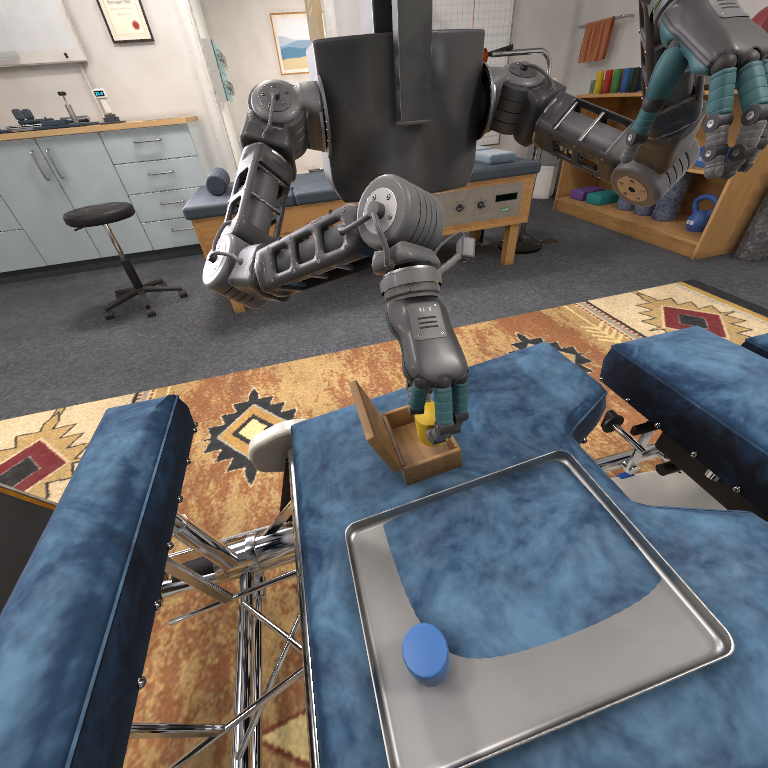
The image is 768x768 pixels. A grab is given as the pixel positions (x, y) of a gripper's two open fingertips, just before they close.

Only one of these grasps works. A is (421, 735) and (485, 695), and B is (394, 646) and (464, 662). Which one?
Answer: B

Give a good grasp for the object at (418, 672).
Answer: [[399, 677], [457, 640]]

